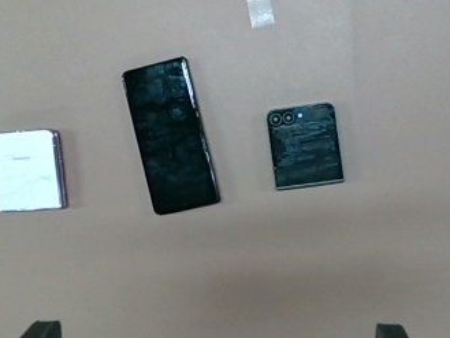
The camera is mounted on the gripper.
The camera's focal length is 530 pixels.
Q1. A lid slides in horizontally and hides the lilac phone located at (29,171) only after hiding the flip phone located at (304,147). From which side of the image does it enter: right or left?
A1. right

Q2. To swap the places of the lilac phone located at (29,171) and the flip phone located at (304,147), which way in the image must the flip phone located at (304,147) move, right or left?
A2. left

